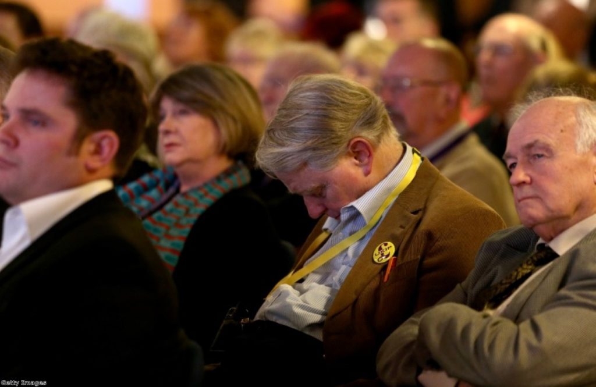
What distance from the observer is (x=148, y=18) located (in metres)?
21.1

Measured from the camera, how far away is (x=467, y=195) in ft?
18.5

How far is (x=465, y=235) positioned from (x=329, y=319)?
463 millimetres

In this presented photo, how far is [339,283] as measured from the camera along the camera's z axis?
564 cm

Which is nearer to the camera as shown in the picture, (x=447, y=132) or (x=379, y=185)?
(x=379, y=185)

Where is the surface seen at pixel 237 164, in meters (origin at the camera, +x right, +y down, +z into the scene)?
(-0.25, -0.12, 7.63)

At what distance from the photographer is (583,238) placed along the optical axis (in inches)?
181

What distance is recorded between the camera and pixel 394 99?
30.4 ft

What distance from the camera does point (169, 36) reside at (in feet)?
48.5

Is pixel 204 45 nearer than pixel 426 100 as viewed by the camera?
No

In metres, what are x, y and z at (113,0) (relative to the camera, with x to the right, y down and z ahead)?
(-2.05, -2.15, 20.61)

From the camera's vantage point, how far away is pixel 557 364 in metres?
4.20

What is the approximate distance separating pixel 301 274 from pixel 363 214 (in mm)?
333

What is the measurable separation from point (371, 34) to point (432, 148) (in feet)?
22.3

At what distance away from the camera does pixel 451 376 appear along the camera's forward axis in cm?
448

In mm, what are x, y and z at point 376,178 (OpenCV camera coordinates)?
(241, -47, 5703)

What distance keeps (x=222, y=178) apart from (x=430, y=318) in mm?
3023

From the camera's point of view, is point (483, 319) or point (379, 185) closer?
point (483, 319)

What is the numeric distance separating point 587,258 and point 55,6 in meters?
16.6

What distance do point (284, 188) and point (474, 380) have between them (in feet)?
15.0

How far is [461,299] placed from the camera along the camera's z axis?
198 inches

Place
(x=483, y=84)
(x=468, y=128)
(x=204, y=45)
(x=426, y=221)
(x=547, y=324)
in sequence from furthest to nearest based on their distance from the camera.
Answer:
(x=204, y=45)
(x=483, y=84)
(x=468, y=128)
(x=426, y=221)
(x=547, y=324)

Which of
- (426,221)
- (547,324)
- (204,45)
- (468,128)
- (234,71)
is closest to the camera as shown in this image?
(547,324)
